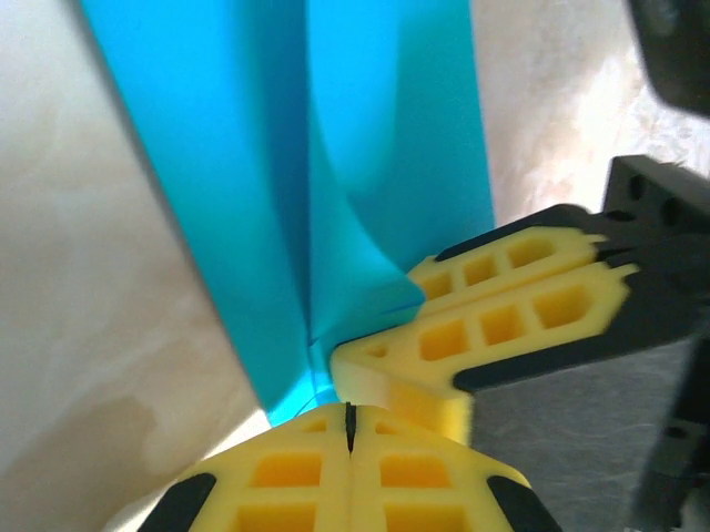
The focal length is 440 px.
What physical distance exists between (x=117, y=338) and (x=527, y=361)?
6.9 cm

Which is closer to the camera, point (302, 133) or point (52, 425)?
point (52, 425)

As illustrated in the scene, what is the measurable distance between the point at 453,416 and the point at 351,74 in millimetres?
71

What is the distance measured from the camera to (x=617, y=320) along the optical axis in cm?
7.2

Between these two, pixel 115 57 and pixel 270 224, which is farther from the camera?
pixel 270 224

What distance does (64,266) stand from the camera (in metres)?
0.066

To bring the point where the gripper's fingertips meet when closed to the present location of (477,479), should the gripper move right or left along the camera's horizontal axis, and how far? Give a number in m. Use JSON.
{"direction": "right", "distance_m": 0.018}

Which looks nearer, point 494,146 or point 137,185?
point 137,185

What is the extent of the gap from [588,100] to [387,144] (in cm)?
13.7

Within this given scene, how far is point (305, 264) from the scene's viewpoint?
0.322 ft

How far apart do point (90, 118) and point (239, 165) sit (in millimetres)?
25

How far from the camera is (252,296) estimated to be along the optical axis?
0.296ft

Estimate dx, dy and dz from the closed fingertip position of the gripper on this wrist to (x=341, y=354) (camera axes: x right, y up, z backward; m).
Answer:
(-0.002, 0.015, -0.007)

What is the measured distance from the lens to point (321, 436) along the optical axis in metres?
0.076

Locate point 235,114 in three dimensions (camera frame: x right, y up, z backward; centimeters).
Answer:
(-2.0, 2.8, -7.9)

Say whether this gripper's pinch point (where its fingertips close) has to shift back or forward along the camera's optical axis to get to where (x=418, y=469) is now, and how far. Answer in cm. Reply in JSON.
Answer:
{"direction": "back", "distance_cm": 2.2}

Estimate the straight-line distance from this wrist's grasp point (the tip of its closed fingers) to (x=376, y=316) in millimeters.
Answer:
25

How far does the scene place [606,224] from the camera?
0.100 metres

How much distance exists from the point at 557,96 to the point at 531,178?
0.110 feet

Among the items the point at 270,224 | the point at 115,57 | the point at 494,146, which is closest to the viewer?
the point at 115,57

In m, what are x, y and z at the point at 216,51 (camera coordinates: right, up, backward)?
(-0.022, 0.037, -0.074)

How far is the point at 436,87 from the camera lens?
0.373 ft

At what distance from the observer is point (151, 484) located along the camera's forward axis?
0.084 metres

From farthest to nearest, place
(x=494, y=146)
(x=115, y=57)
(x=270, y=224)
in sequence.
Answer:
(x=494, y=146) → (x=270, y=224) → (x=115, y=57)

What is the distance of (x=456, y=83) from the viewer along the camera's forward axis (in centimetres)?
11.9

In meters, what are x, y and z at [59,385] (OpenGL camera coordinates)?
(-0.046, -0.018, -0.069)

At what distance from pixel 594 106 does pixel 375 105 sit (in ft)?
0.489
